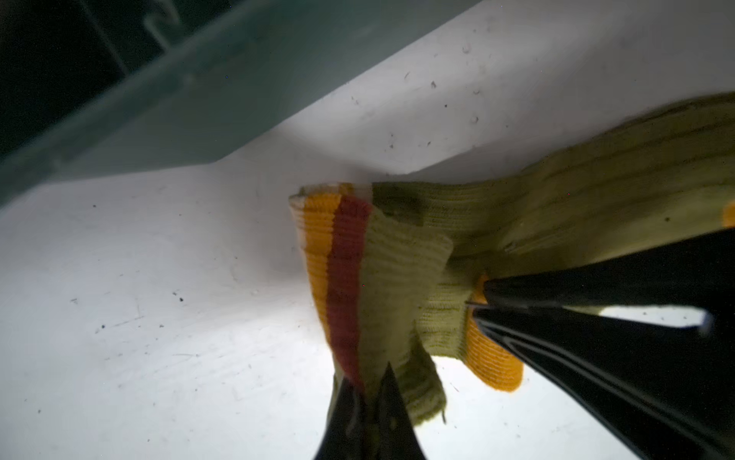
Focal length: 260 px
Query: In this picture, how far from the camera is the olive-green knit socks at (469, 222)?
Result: Its depth is about 12.0 cm.
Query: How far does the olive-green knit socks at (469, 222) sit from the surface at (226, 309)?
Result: The distance is about 12.7 cm.
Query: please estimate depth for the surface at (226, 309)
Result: The surface at (226, 309) sits about 13.1 cm away.
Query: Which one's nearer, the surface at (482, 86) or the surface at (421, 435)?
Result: Should be the surface at (482, 86).
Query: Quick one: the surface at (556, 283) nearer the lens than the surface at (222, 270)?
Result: yes
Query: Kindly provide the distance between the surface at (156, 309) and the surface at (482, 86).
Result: Best guess: 18.4 cm.
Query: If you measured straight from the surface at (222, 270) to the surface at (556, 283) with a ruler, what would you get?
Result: Around 14.1 cm.
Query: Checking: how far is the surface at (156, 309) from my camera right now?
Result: It's 13.0 cm away.
